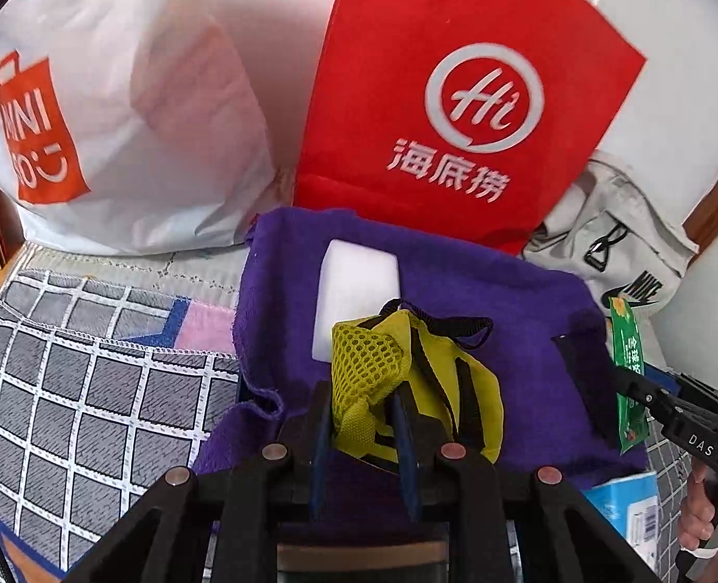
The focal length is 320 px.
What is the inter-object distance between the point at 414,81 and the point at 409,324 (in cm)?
15.9

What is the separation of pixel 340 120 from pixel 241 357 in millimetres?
168

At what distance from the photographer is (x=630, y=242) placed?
263 mm

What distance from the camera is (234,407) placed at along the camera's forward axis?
134 mm

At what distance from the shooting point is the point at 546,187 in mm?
230

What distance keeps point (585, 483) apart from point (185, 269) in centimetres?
33.9

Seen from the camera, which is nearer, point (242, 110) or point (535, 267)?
point (242, 110)

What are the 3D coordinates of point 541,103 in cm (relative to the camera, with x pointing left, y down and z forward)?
(-12.9, -13.7, 17.3)

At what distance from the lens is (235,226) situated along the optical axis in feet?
0.723

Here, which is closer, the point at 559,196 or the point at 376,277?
the point at 376,277

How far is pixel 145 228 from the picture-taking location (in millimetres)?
176

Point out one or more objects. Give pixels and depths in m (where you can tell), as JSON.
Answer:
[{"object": "red Haidilao bag", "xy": [450, 94], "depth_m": 0.179}, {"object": "white Miniso bag", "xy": [106, 115]}, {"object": "white foam block", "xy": [356, 287], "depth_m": 0.203}, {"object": "grey checked bedsheet", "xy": [80, 391]}, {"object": "blue packet", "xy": [627, 510]}, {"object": "purple towel", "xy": [513, 302], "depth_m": 0.287}]

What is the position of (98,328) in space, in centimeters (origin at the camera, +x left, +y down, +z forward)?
(17.7, 2.2, 16.3)

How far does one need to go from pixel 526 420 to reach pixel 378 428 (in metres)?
0.176

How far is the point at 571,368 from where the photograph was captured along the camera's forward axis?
262mm

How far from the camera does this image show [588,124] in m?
0.177

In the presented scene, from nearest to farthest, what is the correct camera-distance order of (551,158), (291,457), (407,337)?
(291,457) < (407,337) < (551,158)

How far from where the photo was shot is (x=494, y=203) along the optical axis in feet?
0.813
